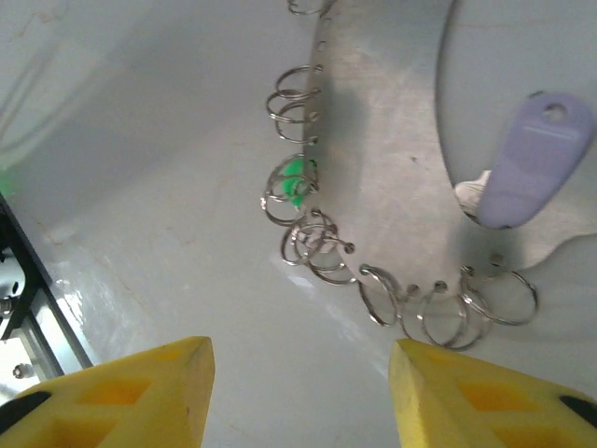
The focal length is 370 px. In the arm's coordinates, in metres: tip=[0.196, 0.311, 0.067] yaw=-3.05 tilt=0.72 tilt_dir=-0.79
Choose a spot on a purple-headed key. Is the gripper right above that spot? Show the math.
Purple-headed key: at (550, 135)
Going straight down, the gripper lands at: (370, 319)
Offset right in the image ≈ 0.060 m
Offset up in the image ≈ 0.063 m
Image right, in the arm's axes = (cos(yaw), sin(yaw)) = (cos(-3.05), sin(-3.05)) = (-0.996, -0.091)
Image up, in the arm's axes = (-sin(yaw), cos(yaw)) = (0.091, -0.996)
Move = offset right × image right + offset up × image up = 0.060 × (-0.996, -0.091) + 0.063 × (0.091, -0.996) = (-0.054, -0.068) m
New position = tip + move = (0.196, 0.311) + (-0.054, -0.068) = (0.142, 0.243) m
Length of the move = √((-0.054)² + (-0.068)²) = 0.087 m
Lined up (within 0.02 m)? 0.087 ≥ 0.02, so no
